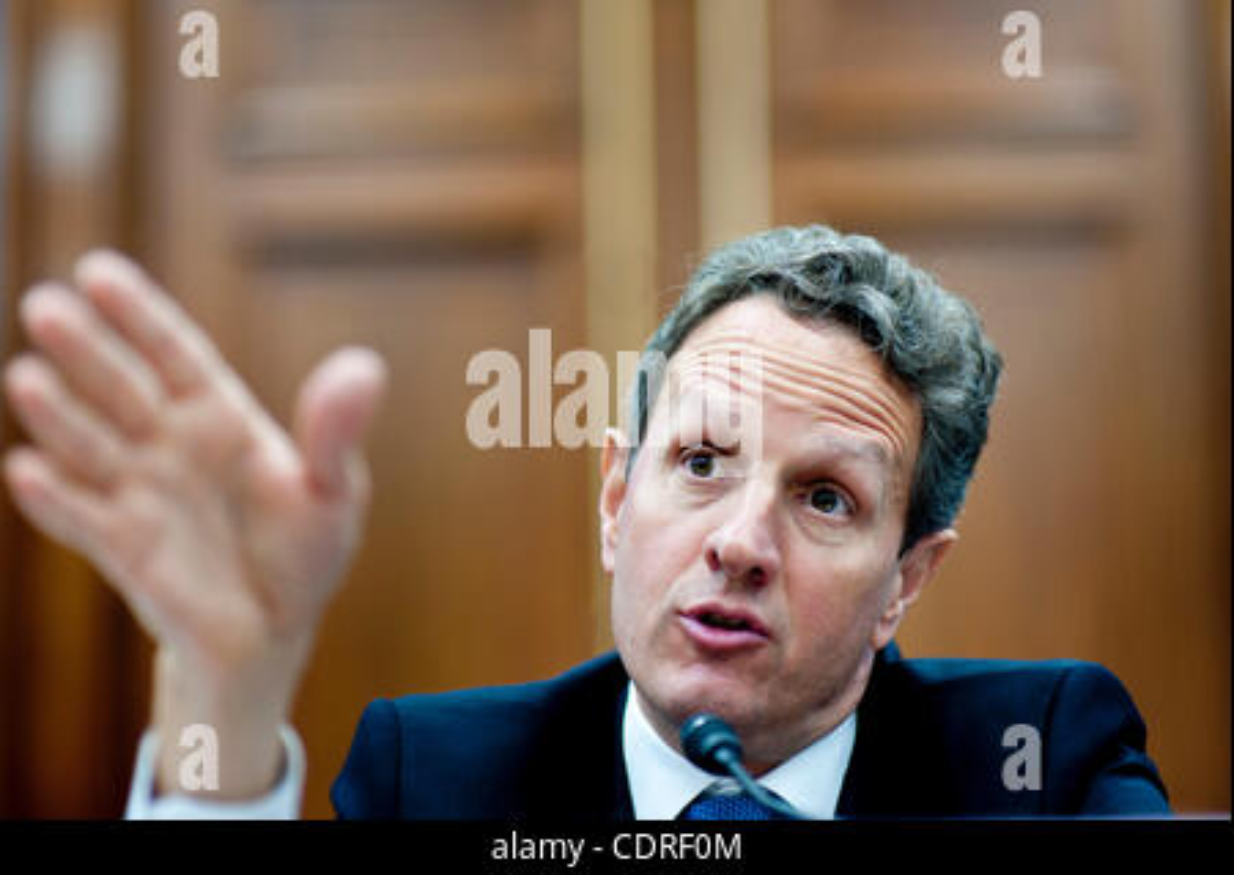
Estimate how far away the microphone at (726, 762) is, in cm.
151.8
